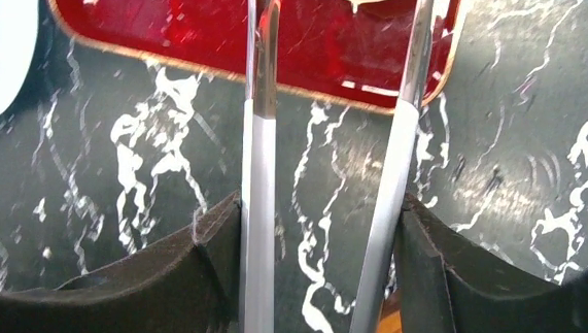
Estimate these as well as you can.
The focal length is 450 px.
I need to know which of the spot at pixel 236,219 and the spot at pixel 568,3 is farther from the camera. The spot at pixel 568,3
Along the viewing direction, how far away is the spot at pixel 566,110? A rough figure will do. 23 cm
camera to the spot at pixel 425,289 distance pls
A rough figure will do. 8 cm
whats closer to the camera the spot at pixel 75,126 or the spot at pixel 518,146 The spot at pixel 518,146
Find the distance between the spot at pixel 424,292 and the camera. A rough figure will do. 8 cm
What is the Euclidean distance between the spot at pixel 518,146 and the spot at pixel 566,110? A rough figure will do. 3 cm
